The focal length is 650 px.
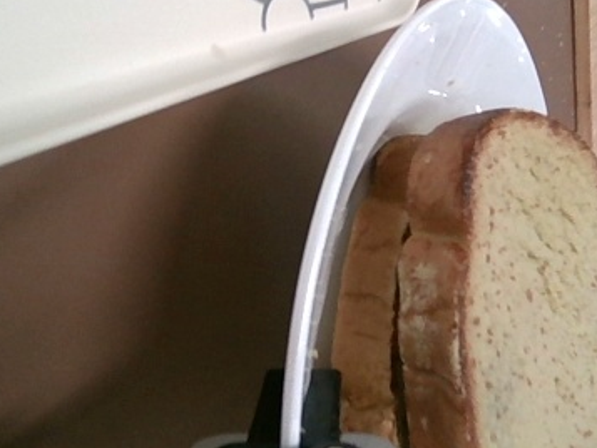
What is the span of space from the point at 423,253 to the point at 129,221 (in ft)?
0.249

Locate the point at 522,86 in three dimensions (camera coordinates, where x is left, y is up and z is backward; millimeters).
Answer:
(-86, 53, -239)

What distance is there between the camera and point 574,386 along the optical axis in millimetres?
190

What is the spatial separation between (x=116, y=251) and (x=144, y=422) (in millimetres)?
48

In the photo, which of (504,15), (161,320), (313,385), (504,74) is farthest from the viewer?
(504,74)

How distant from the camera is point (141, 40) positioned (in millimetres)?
167

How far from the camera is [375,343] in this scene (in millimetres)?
164

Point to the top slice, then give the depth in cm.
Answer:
(537,308), 18.1 cm

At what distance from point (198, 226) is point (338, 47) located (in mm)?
101

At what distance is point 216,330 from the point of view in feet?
0.662

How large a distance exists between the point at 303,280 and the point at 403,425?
5.0 cm

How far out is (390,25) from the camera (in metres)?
0.275

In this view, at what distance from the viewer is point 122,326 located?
0.172m

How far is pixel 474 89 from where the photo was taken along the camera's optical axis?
22.7 centimetres

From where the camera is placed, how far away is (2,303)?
0.143 metres

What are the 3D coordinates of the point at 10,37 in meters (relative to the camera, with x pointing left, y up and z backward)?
(0.061, 0.040, -0.138)

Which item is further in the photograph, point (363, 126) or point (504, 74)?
point (504, 74)

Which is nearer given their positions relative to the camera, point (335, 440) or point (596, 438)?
point (335, 440)
